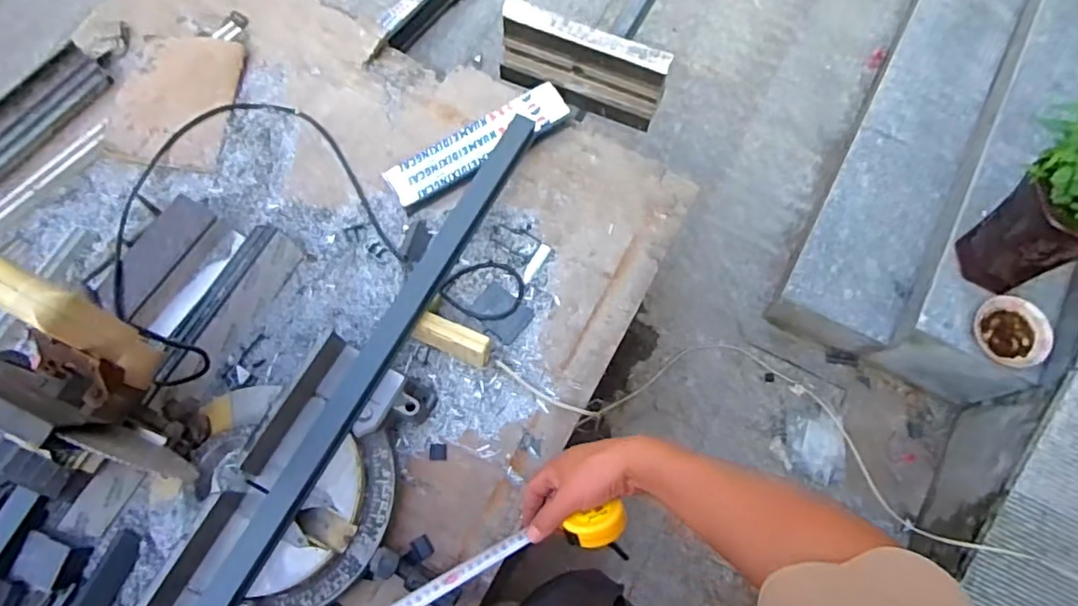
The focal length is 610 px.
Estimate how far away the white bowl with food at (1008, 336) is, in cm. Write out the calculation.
Edges: (972, 331), (1053, 332)
True span ≈ 18.9 cm
Span in pixels = √((1053 - 972)² + (332 - 331)²) = 81 px
Depth = focal length × true span / span in pixels = 610 × 18.9 / 81 = 142.3 cm
